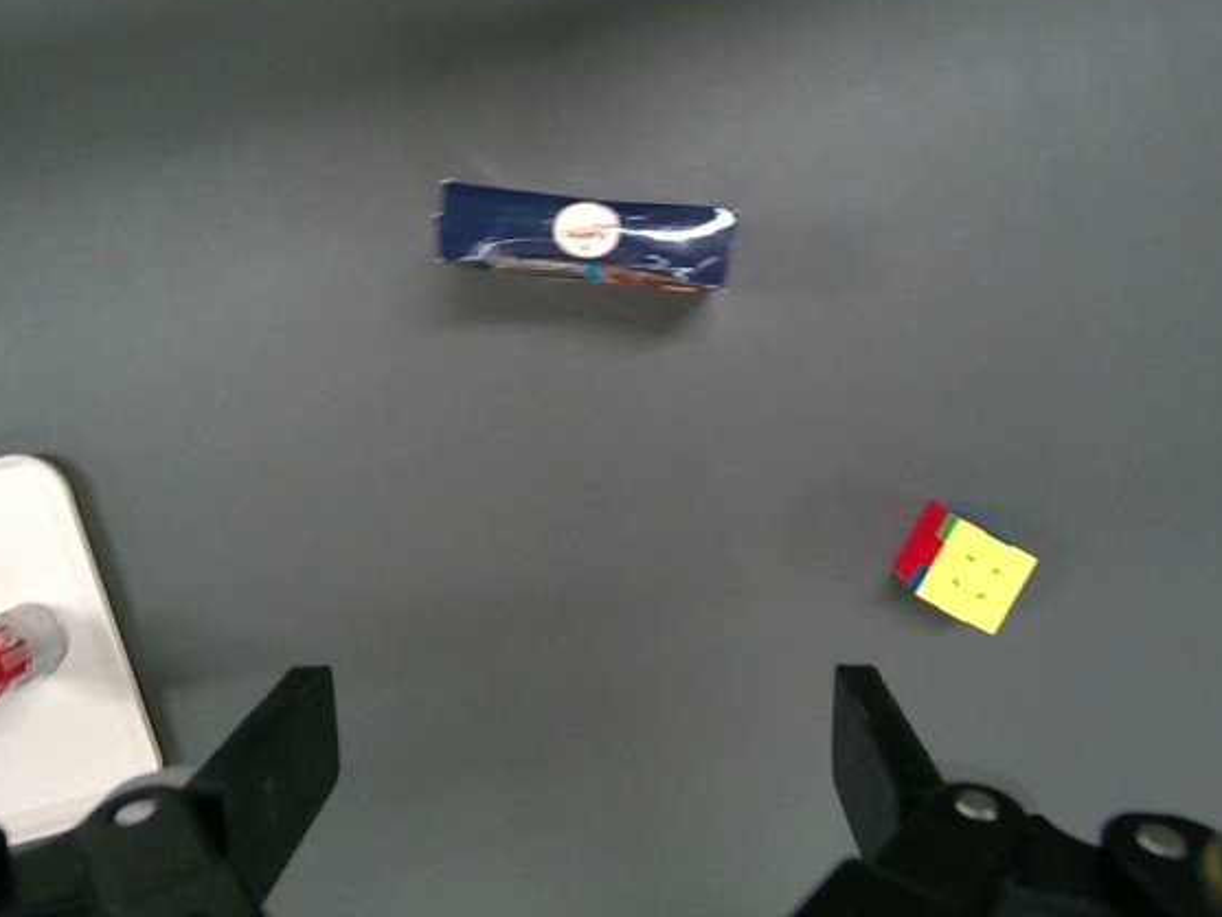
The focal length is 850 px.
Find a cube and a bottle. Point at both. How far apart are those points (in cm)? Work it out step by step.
Cube: pixel (957, 567), depth ≈ 52.6 cm
Bottle: pixel (12, 648), depth ≈ 55.4 cm
Gap in the image plane ≈ 61.6 cm
Depth gap = 55.4 - 52.6 = 2.8 cm
Straight-line distance = sqrt(gap in the image plane^2 + depth gap^2) = sqrt(61.6^2 + 2.8^2) = 61.7 cm
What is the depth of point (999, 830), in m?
0.090
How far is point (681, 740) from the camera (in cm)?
59.6
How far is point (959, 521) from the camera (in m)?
0.525
